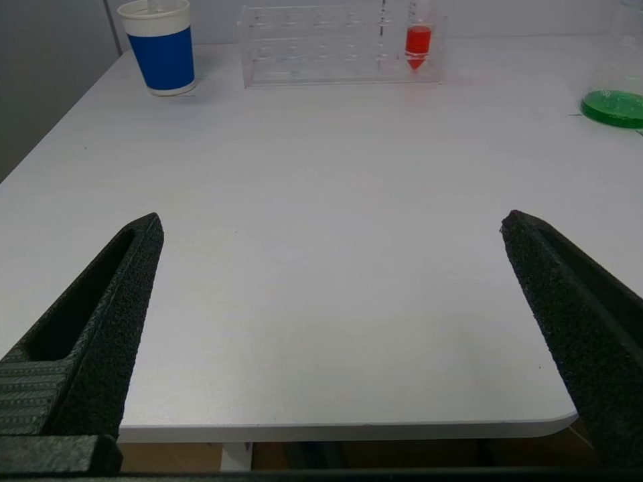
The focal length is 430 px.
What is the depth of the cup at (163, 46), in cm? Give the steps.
Actual size ~ 6.7 cm
Opposite edges: (133, 49), (192, 44)
Size in the image = sqrt((192 - 133)**2 + (49 - 44)**2) = 59 px
Distance from the camera = focal length * actual size / size in the image = 430 * 6.7 / 59 = 48.8 cm
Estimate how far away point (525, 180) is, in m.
0.369
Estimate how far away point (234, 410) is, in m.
0.225
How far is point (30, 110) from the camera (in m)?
0.854
